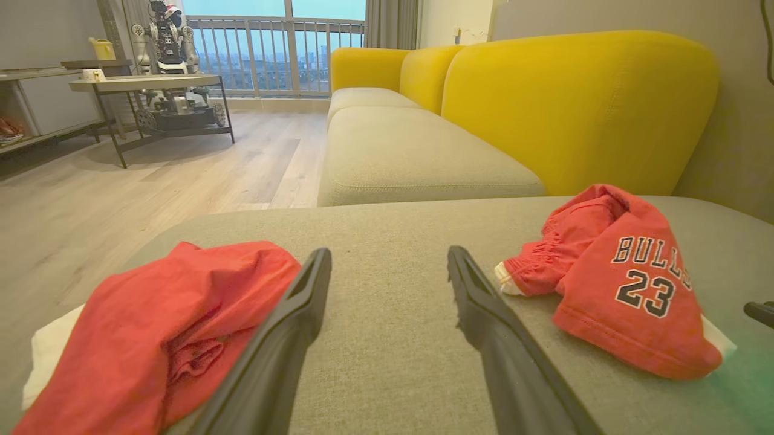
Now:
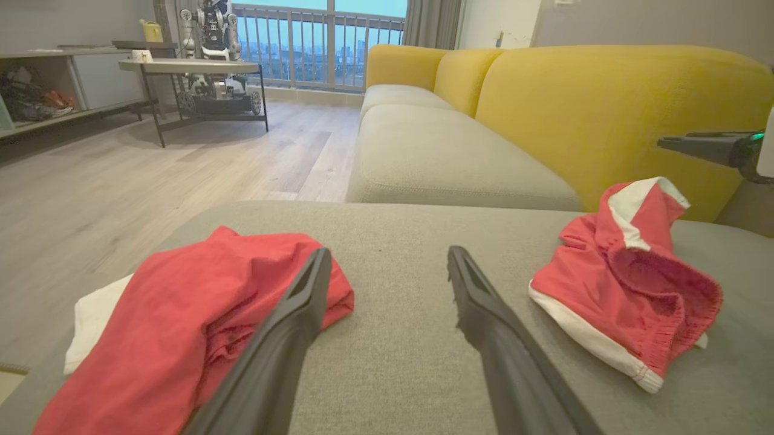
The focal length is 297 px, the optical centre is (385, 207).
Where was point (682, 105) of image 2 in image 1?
[628, 86]
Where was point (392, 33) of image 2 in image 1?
[353, 36]
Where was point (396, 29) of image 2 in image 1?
[357, 32]
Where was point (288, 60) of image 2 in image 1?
[250, 69]
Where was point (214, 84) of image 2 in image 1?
[174, 99]
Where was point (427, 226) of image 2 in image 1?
[395, 223]
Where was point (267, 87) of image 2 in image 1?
[230, 98]
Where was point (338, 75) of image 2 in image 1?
[304, 82]
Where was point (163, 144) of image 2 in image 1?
[124, 164]
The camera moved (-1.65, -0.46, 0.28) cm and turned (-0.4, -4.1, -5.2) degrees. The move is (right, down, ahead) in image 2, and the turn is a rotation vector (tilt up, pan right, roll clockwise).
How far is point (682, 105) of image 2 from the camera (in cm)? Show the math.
In image 1: (628, 86)
Lens distortion: too large to triangulate
Depth ≈ 52.5 cm
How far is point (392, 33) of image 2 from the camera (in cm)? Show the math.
In image 1: (353, 36)
Lens distortion: small
Corrected for the turn = (353, 36) rotated by (0.4, 4.1, 5.2) degrees = (390, 33)
Parallax in x = 390 - 392 = -2 px, too small to triangulate
Depth ≈ 288.4 cm
